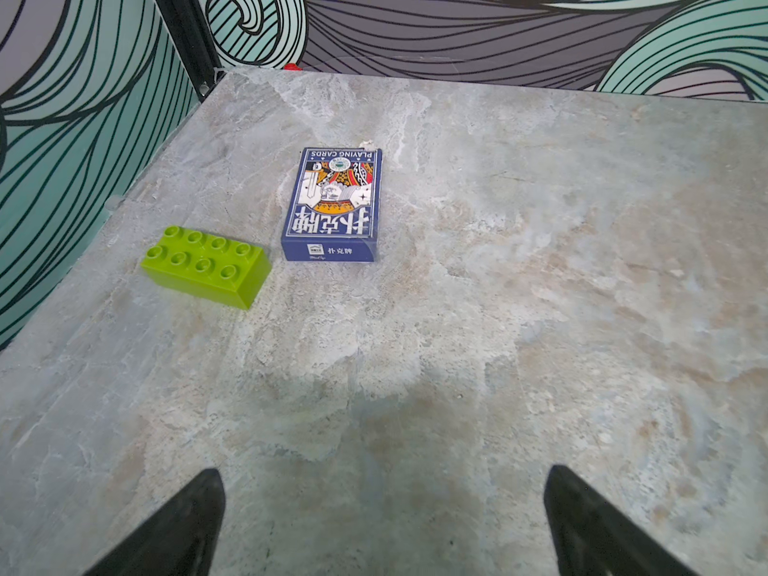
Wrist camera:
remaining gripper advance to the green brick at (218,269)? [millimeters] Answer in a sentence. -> Along the gripper's pointing direction, the green brick at (218,269) lies ahead of the fingertips by 117 millimeters.
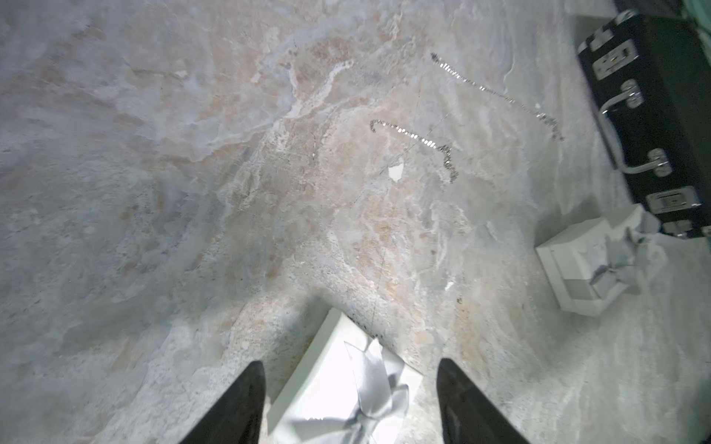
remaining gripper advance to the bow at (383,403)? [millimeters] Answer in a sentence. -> Along the gripper's pointing direction, the bow at (383,403) lies ahead of the fingertips by 33 millimeters.
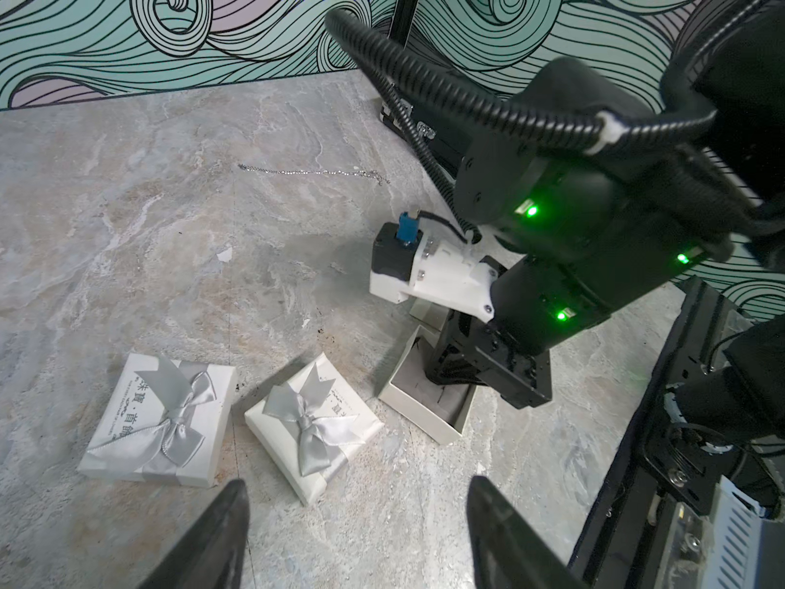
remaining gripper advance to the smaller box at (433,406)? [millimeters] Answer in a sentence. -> Along the gripper's pointing direction, the smaller box at (433,406) lies ahead of the fingertips by 154 millimeters.
